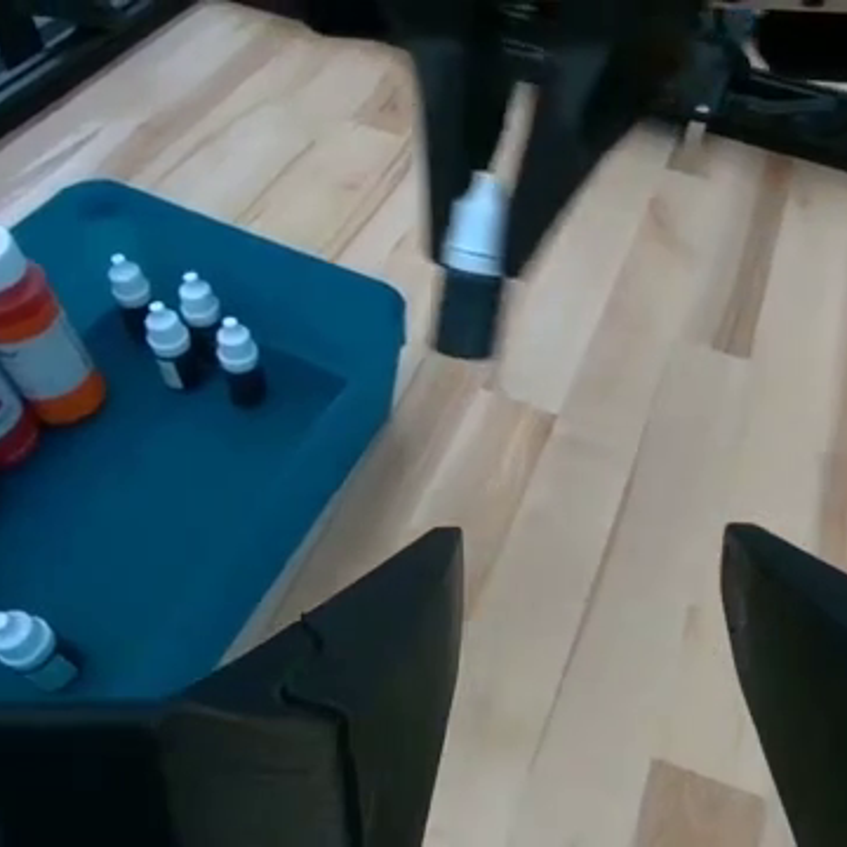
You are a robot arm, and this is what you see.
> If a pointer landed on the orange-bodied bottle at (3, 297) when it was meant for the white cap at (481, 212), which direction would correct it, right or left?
Right.
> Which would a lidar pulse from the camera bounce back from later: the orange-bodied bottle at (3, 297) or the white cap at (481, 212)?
The orange-bodied bottle.
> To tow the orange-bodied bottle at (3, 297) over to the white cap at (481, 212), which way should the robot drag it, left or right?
Right.
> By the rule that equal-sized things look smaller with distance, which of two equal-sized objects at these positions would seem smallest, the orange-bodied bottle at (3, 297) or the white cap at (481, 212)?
The orange-bodied bottle.
